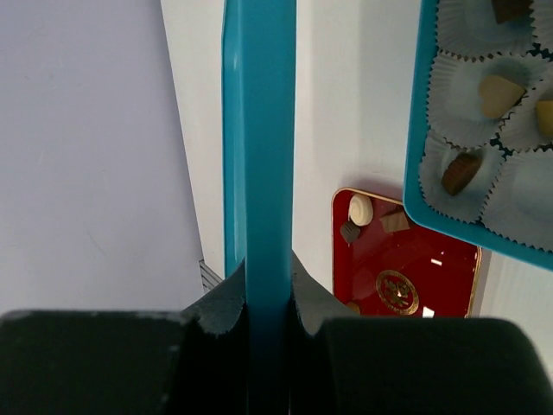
1. Judging by depth only, is the lid located at (260, 130) nearer to the viewer than the surface at (149, 305)?
Yes.
2. the surface at (178, 287) or the surface at (41, 253) nearer to camera
The surface at (41, 253).
3. Depth estimate for the surface at (352, 281), please. Give it in centimetres. Roughly is fine.
Around 44 cm.
4. Work out how far the surface at (155, 214) is from the camera's viewpoint. Give it in centimetres. Roughly is fine.
Around 78 cm.
